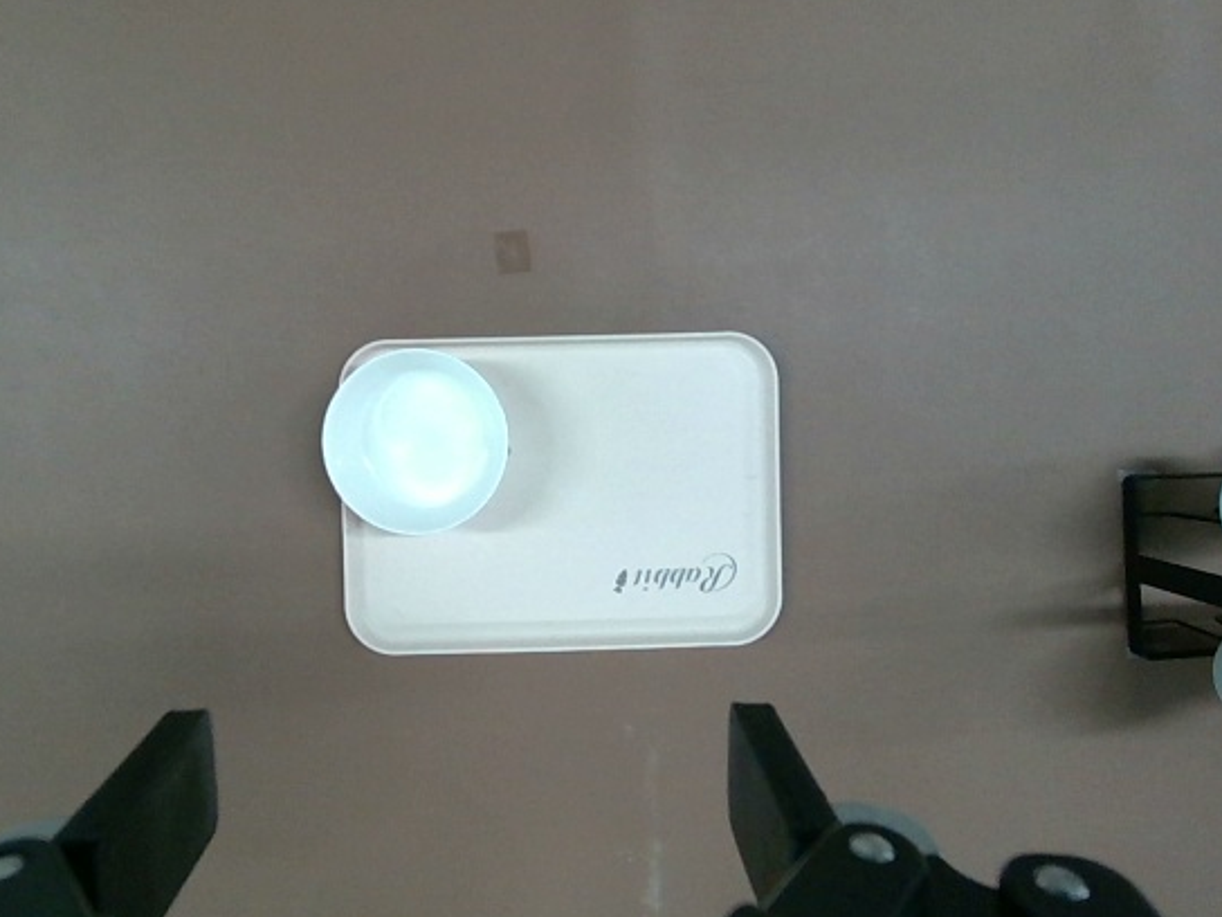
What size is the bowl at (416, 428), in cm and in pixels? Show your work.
Physical size ≈ 12.3 cm
Opposite edges: (414, 349), (414, 533)
Size in pixels = 533 - 349 = 184 px
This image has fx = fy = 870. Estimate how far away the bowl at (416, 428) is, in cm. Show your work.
Depth = focal length * physical size / size in pixels = 870 * 12.3 / 184 = 58.2 cm
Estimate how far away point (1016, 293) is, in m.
0.617
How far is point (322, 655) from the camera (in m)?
0.612
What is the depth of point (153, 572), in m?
0.611
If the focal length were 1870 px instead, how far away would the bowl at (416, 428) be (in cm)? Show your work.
Depth = focal length * physical size / size in pixels = 1870 * 12.3 / 184 = 125.0 cm
